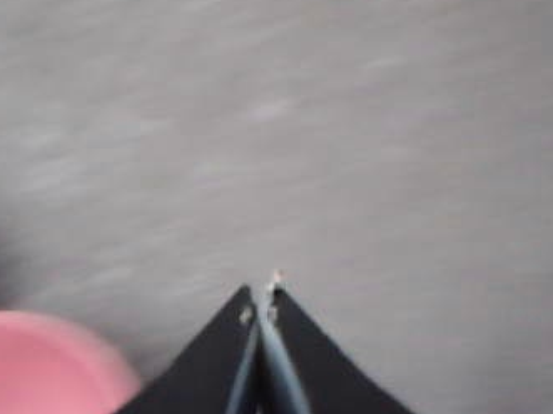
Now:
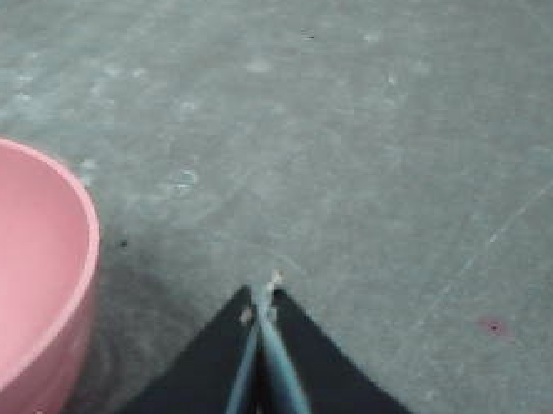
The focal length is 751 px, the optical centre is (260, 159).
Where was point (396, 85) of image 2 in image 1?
[418, 132]
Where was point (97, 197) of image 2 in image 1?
[127, 295]
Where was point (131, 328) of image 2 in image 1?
out of view
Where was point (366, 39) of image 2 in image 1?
[386, 66]
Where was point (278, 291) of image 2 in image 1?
on the gripper
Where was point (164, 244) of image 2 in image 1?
hidden
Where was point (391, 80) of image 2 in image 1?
[413, 125]
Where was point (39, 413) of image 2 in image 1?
out of view
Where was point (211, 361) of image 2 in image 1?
on the gripper
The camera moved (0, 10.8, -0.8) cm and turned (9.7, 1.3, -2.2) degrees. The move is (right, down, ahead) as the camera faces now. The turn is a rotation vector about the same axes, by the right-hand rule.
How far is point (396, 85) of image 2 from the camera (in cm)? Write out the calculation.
Match in image 1: (418, 132)
Lens distortion: small
Corrected for the turn = (418, 132) rotated by (-9.7, -1.3, 2.2) degrees = (400, 265)
Disparity in y = 265 - 85 = 180 px
Pixels from centre = 265 - 159 = 106 px
Depth = (focal length · move down - pixels from centre · move ahead) / disparity = (751 · 10.8 - 106 · (-0.8)) / 180 = (8110.8 - (-84.8)) / 180 = 8195.6 / 180 = 45.5 cm
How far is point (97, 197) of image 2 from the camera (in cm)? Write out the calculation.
Match in image 1: (127, 295)
Lens distortion: small
Corrected for the turn = (127, 295) rotated by (-9.7, -1.3, 2.2) degrees = (95, 427)
Disparity in y = 427 - 197 = 230 px
Pixels from centre = 427 - 159 = 268 px
Depth = (focal length · move down - pixels from centre · move ahead) / disparity = (751 · 10.8 - 268 · (-0.8)) / 230 = (8110.8 - (-214.4)) / 230 = 8325.2 / 230 = 36.2 cm
